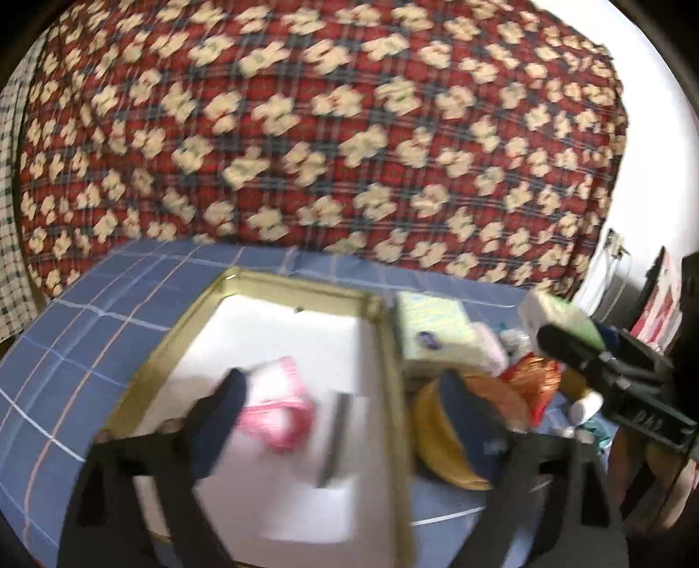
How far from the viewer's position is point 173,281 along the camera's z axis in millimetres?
345

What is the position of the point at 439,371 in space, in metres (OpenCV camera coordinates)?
(0.094, 0.070, 0.237)

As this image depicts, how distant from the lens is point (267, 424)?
0.161m

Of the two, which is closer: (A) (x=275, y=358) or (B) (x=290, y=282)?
(A) (x=275, y=358)

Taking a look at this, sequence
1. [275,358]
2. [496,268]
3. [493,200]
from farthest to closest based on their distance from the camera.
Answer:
[496,268] → [493,200] → [275,358]

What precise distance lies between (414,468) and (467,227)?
49.1cm

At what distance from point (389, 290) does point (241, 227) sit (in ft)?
0.968

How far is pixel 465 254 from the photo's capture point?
0.552m

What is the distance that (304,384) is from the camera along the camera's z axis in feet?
0.767

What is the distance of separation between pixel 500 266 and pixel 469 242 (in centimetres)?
12.1

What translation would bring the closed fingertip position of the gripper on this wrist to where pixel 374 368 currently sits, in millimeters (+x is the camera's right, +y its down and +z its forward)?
(34, 36, 135)

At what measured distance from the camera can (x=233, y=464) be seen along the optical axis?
0.152m

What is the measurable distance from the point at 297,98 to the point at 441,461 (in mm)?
494

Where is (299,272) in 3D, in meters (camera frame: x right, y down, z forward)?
(-0.070, -0.043, 0.434)

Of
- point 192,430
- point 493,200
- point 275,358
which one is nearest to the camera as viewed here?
point 192,430

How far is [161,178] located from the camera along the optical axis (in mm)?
381

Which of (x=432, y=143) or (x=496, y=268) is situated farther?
(x=496, y=268)

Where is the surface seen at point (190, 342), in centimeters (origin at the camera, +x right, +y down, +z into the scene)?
(-15.1, 4.3, 23.3)

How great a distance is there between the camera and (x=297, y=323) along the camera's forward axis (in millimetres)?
307

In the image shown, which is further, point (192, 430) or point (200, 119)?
point (200, 119)

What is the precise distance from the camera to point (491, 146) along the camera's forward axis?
1.340ft

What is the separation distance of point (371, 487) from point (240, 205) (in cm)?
46.1

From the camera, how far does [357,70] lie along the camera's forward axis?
1.038ft

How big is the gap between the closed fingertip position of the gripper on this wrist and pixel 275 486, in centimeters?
10.5

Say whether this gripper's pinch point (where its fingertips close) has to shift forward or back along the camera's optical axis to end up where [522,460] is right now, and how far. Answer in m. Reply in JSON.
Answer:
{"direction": "back", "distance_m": 0.077}

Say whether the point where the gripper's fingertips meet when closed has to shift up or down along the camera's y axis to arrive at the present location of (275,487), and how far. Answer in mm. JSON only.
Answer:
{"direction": "down", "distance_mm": 94}

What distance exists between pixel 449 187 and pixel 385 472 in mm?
484
